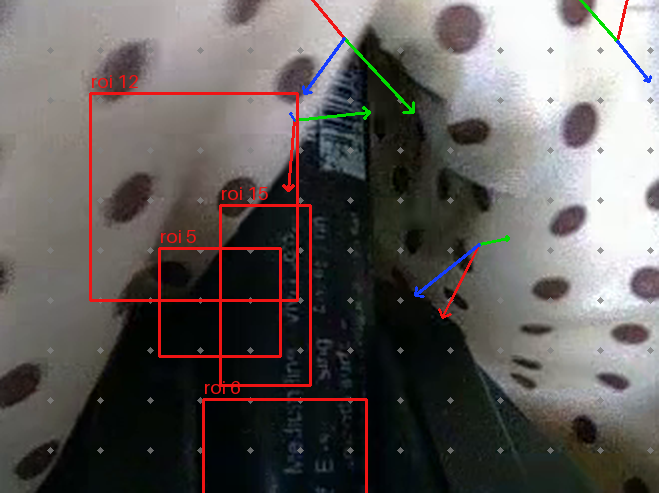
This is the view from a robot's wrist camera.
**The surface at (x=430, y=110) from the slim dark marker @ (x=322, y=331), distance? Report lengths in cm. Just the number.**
2.7

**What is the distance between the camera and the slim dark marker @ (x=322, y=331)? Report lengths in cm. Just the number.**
7.1

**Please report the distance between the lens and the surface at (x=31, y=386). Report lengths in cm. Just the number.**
6.2

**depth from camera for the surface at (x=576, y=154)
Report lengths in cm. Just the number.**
8.2

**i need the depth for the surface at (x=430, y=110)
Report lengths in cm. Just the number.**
8.2

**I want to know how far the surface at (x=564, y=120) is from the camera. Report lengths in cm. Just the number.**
8.0

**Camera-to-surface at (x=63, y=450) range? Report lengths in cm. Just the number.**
6.3

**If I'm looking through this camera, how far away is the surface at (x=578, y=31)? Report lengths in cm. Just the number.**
7.6

